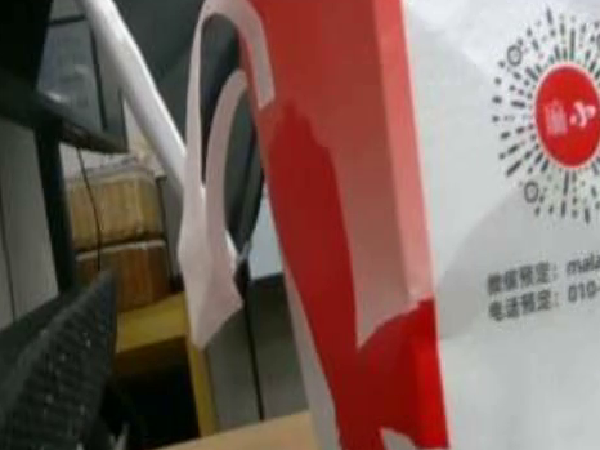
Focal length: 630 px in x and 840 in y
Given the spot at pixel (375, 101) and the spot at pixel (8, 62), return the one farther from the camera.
The spot at pixel (8, 62)
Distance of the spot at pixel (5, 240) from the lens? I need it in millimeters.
1137 millimeters
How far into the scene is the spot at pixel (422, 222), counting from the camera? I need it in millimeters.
183 millimeters
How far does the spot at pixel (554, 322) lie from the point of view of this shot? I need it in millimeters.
192 millimeters
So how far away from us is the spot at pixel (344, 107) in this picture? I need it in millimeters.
207 millimeters
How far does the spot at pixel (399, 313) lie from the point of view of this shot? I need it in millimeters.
191 millimeters
